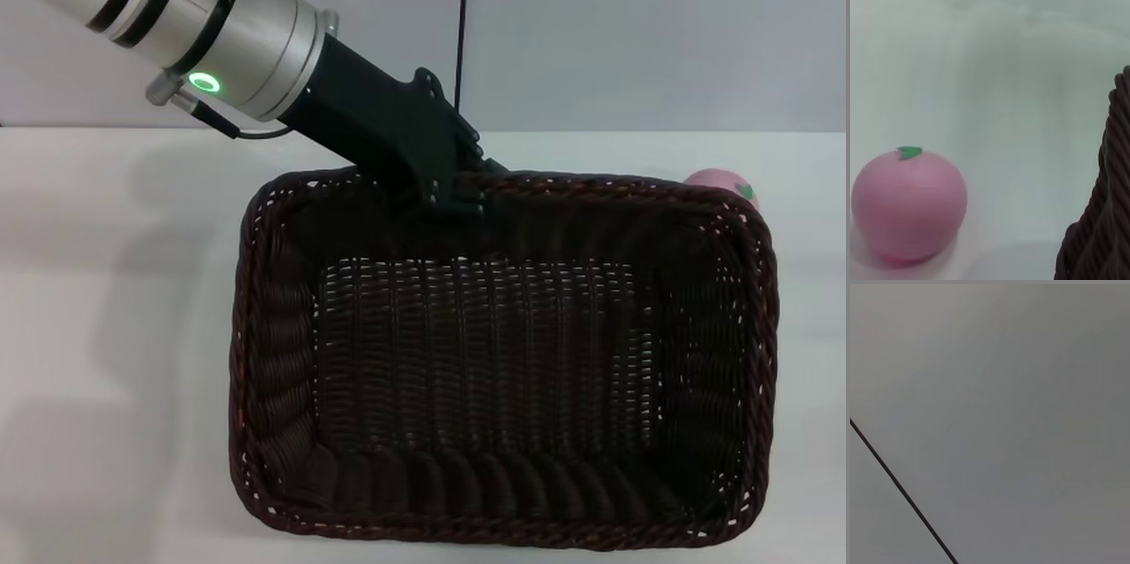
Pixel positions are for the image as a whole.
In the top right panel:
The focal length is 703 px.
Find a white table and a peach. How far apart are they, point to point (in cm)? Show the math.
White table: pixel (1030, 46), depth ≈ 56.5 cm
Peach: pixel (908, 205), depth ≈ 36.4 cm
Gap across the image ≈ 12.2 cm
Depth gap = 56.5 - 36.4 = 20.1 cm
Straight-line distance = √(gap across the image² + depth gap²) = √(12.2² + 20.1²) = 23.5 cm
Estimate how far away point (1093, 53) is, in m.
0.559
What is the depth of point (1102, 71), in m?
0.544
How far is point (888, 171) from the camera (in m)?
0.375
